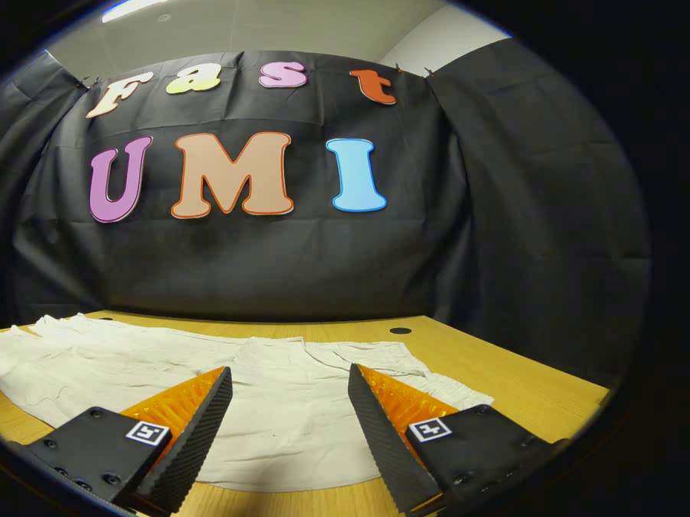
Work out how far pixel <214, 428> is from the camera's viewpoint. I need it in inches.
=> 3.1
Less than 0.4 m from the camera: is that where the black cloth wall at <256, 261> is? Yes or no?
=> no
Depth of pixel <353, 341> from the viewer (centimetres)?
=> 51.8
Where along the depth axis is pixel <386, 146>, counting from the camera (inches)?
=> 29.1
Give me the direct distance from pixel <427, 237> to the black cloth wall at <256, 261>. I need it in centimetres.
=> 52.3
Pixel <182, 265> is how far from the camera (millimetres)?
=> 601
